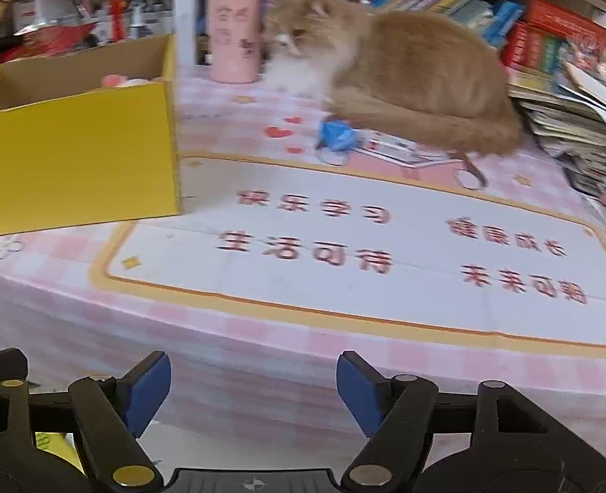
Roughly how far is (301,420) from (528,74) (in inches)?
28.64

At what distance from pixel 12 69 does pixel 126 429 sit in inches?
19.78

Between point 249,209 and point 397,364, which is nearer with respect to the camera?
point 397,364

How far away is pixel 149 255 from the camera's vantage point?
29.1 centimetres

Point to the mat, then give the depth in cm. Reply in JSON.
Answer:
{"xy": [373, 249], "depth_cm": 32.4}

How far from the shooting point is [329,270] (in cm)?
29.9

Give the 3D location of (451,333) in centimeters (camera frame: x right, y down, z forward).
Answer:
(10.5, 5.9, 26.4)

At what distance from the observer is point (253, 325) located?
0.25m

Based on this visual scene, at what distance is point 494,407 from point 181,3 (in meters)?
0.79

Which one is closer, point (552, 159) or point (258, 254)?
point (258, 254)

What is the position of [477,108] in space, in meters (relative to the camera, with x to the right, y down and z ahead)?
(0.247, -0.191, 0.501)

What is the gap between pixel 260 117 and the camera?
51.3 cm

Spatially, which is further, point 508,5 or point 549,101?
point 508,5

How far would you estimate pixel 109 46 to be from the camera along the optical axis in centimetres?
39.2

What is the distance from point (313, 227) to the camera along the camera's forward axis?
33.7 centimetres

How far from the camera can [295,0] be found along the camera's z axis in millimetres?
520

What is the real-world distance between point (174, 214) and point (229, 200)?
2.06 inches

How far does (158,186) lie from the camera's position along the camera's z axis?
30.7 centimetres
